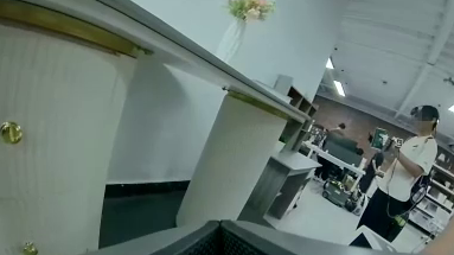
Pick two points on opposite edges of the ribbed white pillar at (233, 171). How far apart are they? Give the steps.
Physical size ≈ 25.4 cm
Edges: (200, 157), (256, 181)
Size in pixels = √((256 − 200)² + (181 − 157)²) = 61 px
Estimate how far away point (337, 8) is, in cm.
156.9
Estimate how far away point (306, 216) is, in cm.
229.4
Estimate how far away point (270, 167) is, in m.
1.33
